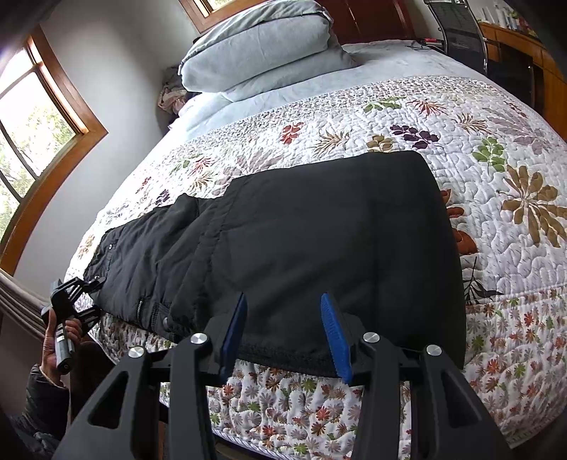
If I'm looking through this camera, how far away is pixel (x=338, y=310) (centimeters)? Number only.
10
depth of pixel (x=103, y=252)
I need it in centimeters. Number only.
40
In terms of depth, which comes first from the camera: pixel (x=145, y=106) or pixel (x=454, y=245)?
pixel (x=454, y=245)
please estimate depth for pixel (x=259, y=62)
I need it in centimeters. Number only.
68
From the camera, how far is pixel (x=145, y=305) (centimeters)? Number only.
25
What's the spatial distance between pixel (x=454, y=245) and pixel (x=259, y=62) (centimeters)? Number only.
96
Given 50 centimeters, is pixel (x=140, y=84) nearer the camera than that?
no
